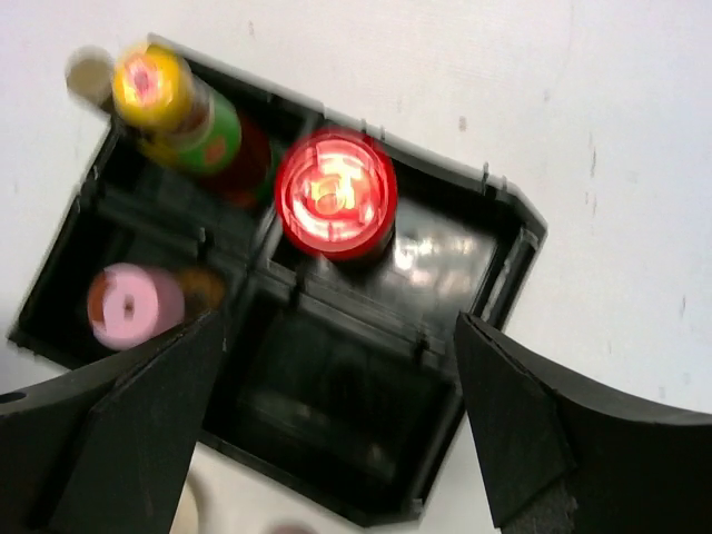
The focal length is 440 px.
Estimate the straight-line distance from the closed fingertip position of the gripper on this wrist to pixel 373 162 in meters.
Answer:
0.108

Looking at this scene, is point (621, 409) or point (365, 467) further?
point (365, 467)

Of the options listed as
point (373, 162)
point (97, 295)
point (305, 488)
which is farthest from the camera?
point (305, 488)

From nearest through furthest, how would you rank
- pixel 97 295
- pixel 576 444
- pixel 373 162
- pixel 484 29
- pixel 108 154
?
1. pixel 576 444
2. pixel 373 162
3. pixel 97 295
4. pixel 108 154
5. pixel 484 29

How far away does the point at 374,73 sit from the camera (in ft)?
1.232

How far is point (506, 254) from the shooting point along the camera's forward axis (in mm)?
329

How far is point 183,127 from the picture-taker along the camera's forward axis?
20.3cm

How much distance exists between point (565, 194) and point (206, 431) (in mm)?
329

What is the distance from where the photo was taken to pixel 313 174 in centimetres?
22.7

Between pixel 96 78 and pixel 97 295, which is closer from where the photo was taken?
pixel 96 78

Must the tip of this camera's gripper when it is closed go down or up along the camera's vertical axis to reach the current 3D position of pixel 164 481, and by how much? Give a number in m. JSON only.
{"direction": "down", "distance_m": 0.034}

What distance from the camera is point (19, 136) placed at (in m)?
0.401

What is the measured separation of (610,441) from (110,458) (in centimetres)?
8.6

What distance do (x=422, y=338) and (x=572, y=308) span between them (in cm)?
14.7

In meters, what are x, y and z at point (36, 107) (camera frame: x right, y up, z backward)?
(-0.298, 0.155, -0.401)

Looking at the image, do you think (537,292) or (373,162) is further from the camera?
(537,292)

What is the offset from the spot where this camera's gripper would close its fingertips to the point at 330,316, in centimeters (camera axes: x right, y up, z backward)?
(-1.0, -1.2, -13.8)

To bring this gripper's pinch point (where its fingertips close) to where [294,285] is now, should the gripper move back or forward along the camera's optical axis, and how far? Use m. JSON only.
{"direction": "forward", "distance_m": 0.140}

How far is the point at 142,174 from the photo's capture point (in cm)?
38.4

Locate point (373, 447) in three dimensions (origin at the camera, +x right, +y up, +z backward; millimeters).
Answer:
(14, -142, -353)

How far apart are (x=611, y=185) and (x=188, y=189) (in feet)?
1.170

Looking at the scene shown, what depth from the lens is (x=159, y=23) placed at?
1.299 ft

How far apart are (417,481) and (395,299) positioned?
0.137 m

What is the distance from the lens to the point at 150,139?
208 millimetres

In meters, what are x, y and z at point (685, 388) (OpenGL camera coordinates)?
(0.257, -0.090, -0.337)

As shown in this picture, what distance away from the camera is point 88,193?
306 millimetres

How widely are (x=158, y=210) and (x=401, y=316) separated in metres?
0.200
